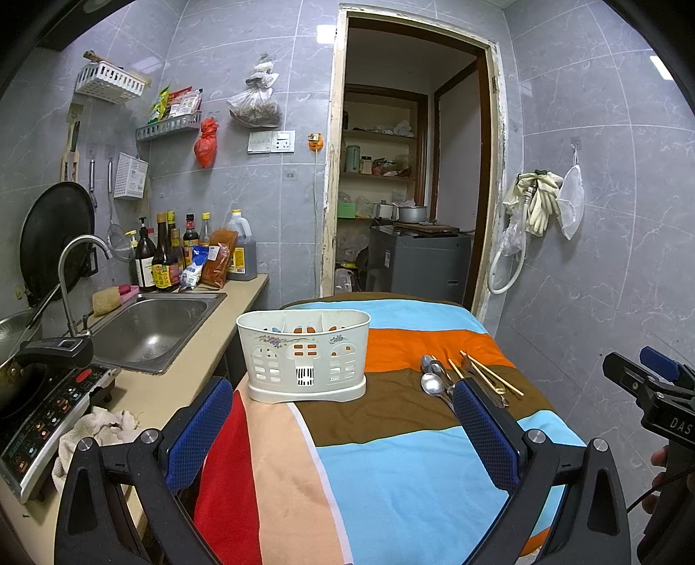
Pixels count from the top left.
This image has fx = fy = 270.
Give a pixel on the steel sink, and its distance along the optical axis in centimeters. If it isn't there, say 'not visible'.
x=152, y=322, 72.1 centimeters

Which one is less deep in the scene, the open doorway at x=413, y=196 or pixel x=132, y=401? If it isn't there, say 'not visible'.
pixel x=132, y=401

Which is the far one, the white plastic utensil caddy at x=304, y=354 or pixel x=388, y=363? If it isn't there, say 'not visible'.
pixel x=388, y=363

